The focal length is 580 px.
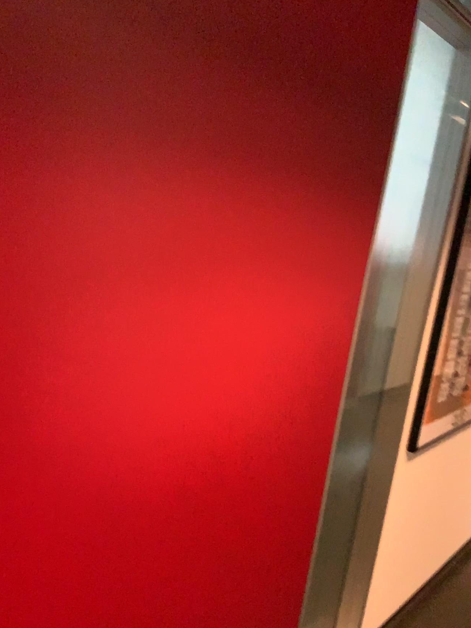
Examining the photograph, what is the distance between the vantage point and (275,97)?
3.55 feet

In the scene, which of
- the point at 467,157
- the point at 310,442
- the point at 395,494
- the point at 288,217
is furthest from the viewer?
the point at 395,494

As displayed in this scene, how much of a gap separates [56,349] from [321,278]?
2.31 feet

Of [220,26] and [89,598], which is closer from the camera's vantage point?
[220,26]

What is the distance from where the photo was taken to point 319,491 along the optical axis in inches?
62.8

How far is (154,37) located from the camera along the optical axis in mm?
844

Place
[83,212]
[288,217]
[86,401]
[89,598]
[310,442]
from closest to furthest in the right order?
[83,212] < [86,401] < [89,598] < [288,217] < [310,442]

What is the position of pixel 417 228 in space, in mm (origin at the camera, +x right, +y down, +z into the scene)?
(578, -269, 1847)

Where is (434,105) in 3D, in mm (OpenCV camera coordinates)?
(618, -648, 1813)

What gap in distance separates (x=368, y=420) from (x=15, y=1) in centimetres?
166

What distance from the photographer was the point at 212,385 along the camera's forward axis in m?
1.14

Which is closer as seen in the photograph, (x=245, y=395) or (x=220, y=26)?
(x=220, y=26)

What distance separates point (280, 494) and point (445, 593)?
66.8 inches

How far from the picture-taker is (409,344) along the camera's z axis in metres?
1.90

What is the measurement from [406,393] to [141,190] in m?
1.35

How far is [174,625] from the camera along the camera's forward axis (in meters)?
1.24

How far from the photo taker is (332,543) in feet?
6.97

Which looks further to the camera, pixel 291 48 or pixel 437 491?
pixel 437 491

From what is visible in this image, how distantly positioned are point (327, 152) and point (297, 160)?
0.11 m

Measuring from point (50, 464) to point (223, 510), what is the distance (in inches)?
20.1

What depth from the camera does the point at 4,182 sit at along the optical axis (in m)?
0.73

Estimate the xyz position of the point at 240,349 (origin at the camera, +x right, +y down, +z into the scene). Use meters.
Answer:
(0.01, 0.07, 1.18)

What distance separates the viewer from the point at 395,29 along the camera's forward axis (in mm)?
1344
